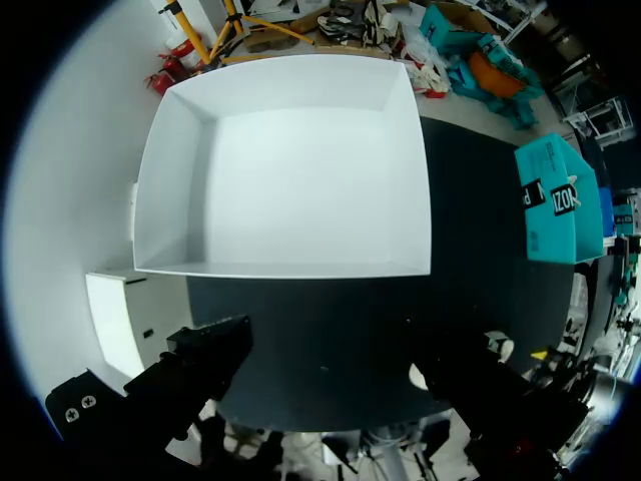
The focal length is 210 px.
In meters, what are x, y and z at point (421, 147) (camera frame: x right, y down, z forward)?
(0.104, -0.114, 0.206)

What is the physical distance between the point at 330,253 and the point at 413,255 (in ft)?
0.462

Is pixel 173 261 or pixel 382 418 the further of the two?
pixel 382 418

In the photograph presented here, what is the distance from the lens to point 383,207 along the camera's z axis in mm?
345

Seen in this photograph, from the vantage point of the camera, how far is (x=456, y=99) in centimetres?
108.4

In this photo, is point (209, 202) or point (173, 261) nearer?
point (173, 261)

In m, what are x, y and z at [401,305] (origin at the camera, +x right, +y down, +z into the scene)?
(0.125, 0.100, 0.349)

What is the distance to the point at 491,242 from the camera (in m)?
0.352

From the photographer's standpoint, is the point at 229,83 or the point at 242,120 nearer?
the point at 229,83

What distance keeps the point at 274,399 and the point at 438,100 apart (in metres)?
1.785

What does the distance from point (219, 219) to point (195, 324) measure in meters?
0.214

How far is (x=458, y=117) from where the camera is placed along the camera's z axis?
109.2 centimetres

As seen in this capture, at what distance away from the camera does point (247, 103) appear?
0.304 meters

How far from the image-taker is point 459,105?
1.087 meters

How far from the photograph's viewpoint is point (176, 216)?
11.74 inches

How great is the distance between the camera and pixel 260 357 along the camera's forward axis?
1.132ft

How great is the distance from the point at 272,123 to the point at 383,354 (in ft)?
1.564

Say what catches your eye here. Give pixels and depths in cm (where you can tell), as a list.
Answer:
- shoebox (300, 179): 34.0 cm
- desk (482, 250): 35.2 cm
- teal box (556, 200)
